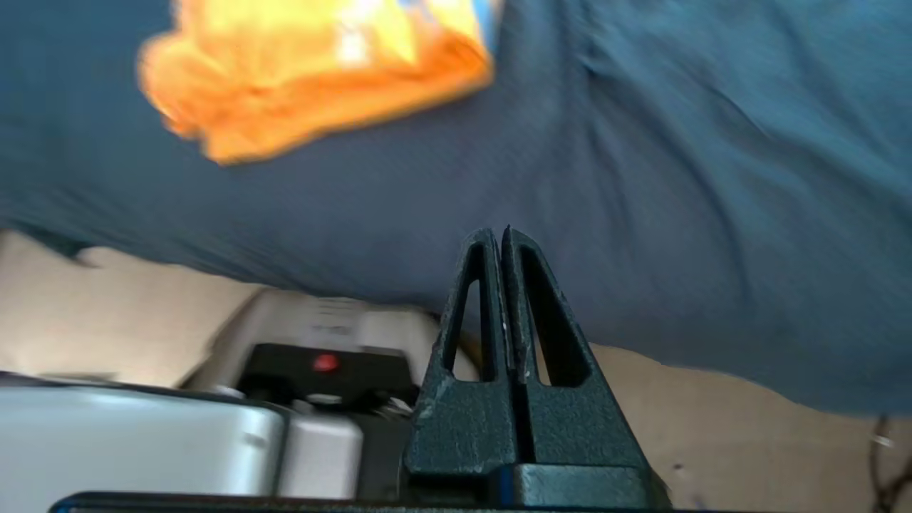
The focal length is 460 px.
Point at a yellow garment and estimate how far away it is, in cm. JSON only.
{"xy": [273, 72], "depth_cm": 37.5}
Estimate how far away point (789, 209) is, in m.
0.304
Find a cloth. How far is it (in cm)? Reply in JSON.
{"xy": [682, 136], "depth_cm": 32.4}
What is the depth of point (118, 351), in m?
1.063
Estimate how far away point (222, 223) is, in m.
0.408
